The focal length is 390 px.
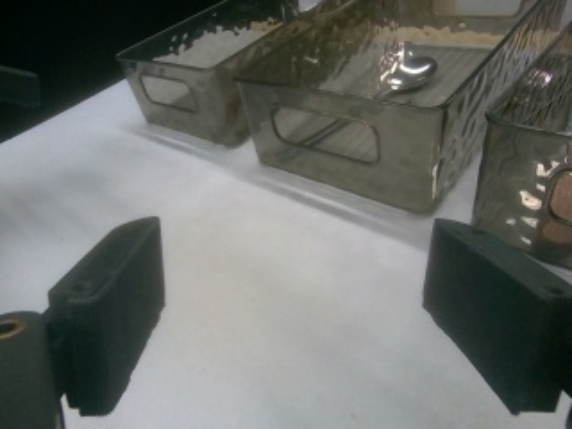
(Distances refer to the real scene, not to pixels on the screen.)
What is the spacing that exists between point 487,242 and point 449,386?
0.118m

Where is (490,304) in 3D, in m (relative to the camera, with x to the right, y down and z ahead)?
(0.040, 0.018, 0.078)

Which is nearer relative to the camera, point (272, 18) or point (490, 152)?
point (490, 152)

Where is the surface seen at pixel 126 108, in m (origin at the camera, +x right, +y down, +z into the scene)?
(-0.200, -0.133, 0.472)

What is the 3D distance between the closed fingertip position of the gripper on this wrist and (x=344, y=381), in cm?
10.5

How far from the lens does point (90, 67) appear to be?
63.8 cm

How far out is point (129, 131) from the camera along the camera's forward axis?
1.389 ft

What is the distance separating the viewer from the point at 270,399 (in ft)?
0.602

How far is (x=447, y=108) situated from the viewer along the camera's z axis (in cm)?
20.4

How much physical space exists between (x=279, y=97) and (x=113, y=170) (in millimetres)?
198

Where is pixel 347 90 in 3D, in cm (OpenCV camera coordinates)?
(6.1, -12.5, 39.4)

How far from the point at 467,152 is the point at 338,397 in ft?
0.590

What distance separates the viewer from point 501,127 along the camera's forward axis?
0.185 meters

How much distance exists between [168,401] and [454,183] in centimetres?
22.0

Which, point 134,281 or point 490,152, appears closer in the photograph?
point 134,281

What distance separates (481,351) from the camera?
8.0 centimetres

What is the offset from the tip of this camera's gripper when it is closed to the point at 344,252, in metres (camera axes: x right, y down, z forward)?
(0.034, 0.017, 0.130)

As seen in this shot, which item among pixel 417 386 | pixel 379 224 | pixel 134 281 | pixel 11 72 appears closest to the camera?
pixel 134 281

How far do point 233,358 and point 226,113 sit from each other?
21.1cm

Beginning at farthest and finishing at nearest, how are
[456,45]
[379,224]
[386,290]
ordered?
1. [456,45]
2. [379,224]
3. [386,290]

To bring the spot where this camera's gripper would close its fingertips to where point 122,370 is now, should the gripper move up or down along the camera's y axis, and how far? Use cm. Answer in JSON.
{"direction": "down", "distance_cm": 2.3}

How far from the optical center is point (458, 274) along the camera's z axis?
8.7 centimetres

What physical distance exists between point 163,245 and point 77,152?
208 millimetres

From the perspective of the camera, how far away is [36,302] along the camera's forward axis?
253 millimetres

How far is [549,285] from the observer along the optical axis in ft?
0.232

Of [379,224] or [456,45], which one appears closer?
[379,224]

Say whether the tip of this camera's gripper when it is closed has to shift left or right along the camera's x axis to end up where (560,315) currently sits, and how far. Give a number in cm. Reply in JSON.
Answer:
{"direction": "right", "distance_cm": 4.4}
